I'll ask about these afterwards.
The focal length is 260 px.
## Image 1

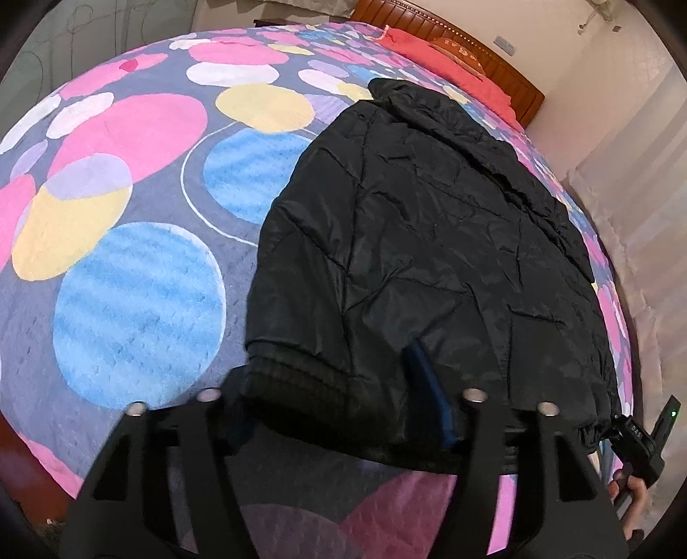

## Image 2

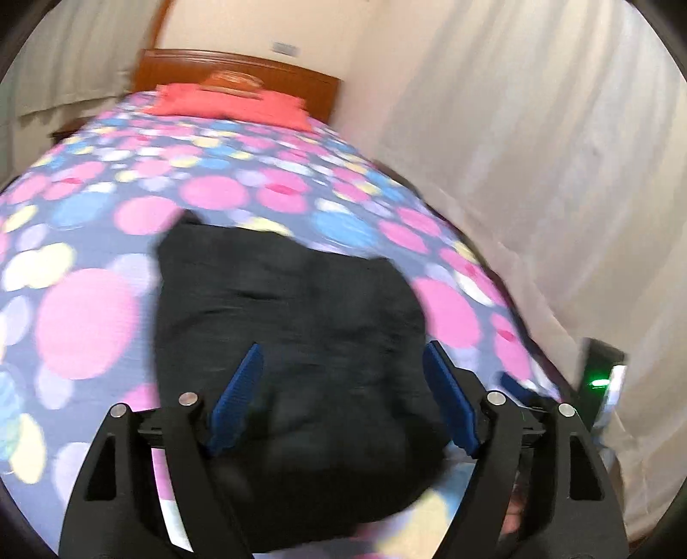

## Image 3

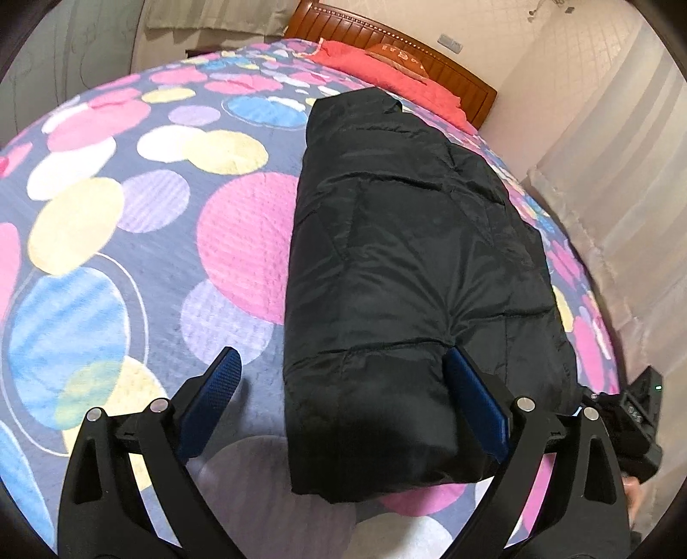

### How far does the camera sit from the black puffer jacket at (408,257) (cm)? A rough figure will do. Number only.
13

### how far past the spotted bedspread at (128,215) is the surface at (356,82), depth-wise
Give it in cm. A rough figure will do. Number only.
72

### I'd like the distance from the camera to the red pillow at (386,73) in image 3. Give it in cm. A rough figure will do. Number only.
100

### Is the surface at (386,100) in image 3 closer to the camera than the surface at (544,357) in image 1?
no

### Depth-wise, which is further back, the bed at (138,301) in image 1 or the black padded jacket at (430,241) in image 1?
black padded jacket

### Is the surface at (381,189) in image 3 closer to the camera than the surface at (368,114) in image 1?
yes

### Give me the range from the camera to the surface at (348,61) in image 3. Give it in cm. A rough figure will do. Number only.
97

